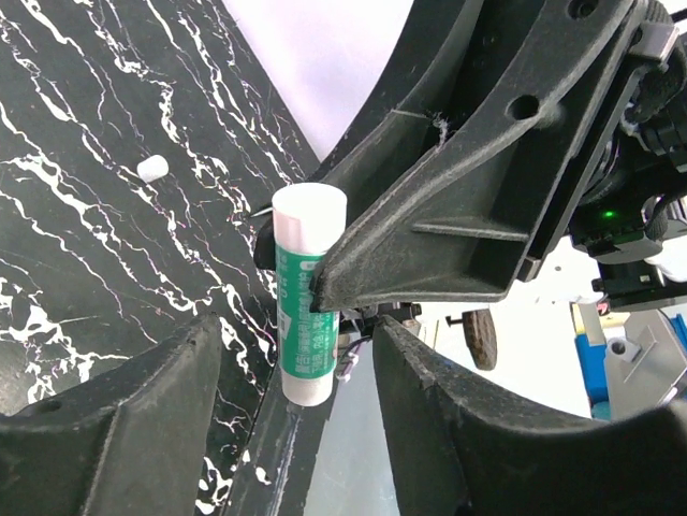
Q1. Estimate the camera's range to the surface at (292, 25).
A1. 65.2 cm

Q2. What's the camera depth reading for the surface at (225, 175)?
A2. 53.5 cm

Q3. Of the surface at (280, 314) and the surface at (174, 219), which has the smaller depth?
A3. The surface at (280, 314)

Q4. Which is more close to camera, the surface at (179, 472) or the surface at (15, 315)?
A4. The surface at (179, 472)

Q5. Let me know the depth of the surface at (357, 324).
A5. 62.5 cm

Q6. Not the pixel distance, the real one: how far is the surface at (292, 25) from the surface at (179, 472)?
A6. 67.1 cm

